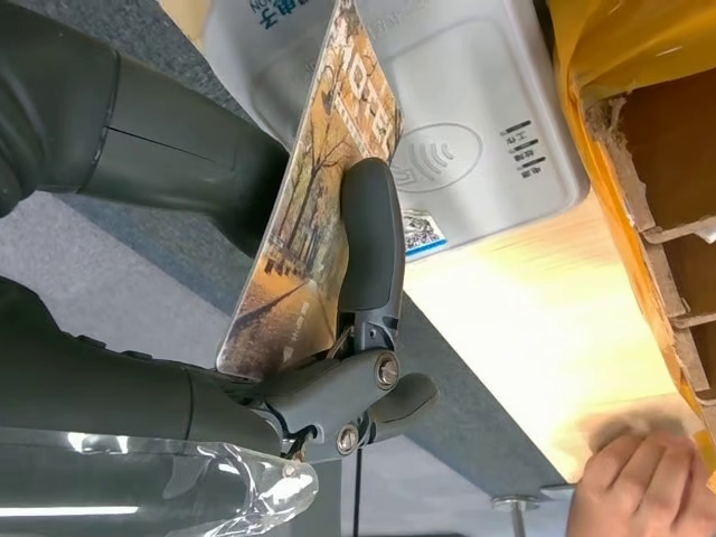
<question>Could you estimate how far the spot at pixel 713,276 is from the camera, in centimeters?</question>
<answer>13.6 centimeters</answer>
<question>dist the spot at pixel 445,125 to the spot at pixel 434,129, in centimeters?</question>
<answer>0.4 centimeters</answer>
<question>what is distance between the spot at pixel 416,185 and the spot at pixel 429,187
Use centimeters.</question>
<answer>0.5 centimeters</answer>
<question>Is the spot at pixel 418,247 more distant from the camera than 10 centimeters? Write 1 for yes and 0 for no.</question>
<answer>1</answer>
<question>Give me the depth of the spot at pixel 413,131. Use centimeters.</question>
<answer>16.7 centimeters</answer>
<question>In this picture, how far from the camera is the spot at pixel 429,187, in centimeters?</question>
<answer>18.4 centimeters</answer>
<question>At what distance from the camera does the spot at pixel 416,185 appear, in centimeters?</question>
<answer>18.3 centimeters</answer>
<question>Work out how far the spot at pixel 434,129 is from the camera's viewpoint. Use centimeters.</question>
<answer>16.6 centimeters</answer>
